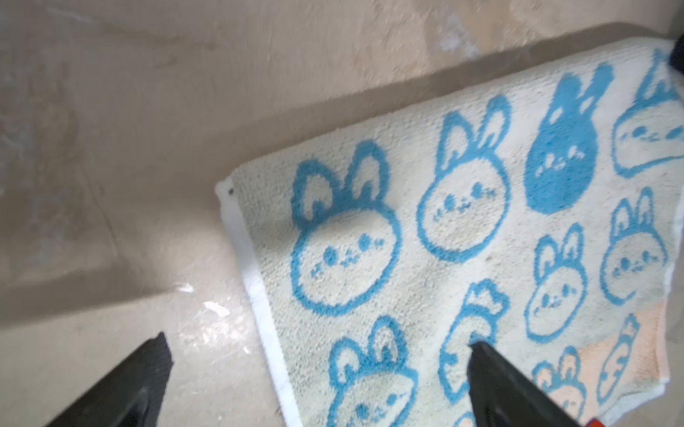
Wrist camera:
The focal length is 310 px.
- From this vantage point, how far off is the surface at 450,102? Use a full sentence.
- From the lens, the surface at 450,102 is about 13.3 cm away.
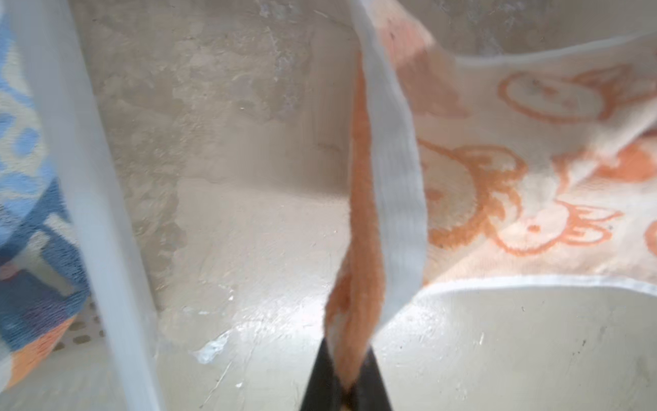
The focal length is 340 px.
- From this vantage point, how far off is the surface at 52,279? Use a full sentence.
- From the lens, the surface at 52,279 is about 21.8 cm away.
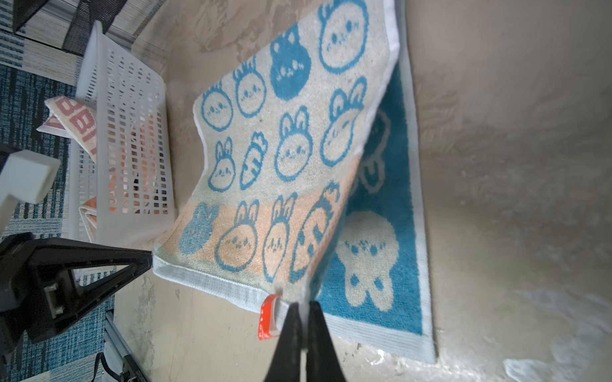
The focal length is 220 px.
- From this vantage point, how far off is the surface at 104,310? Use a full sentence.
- From the lens, the surface at 104,310 is about 63.2 cm away.
